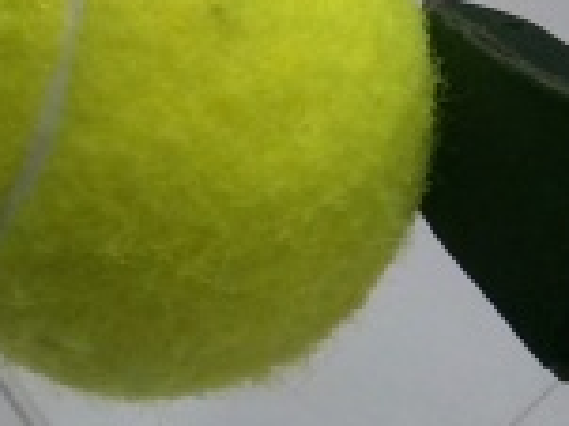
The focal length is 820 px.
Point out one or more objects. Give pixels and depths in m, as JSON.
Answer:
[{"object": "ball", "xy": [148, 107], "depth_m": 0.063}]

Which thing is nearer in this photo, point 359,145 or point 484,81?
point 359,145

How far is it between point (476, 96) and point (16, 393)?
0.17 meters

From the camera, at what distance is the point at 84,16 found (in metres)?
0.06

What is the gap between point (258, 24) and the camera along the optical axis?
0.214ft

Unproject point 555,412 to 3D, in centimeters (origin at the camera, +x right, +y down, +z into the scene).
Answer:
(7.7, 5.8, 27.4)

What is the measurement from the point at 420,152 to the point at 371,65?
0.041ft

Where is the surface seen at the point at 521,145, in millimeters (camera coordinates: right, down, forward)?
(24, -7, 93)

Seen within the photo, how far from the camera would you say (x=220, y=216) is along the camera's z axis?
0.217 ft

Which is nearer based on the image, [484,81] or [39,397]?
[484,81]

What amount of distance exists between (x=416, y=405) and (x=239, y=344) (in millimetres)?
194

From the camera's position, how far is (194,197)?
0.213 ft

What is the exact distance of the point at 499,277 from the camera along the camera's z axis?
99mm

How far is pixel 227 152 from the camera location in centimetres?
6.5

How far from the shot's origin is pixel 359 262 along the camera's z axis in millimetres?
79

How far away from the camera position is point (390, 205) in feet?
0.26

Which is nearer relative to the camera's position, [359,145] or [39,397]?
[359,145]

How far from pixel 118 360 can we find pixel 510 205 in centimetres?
4.6
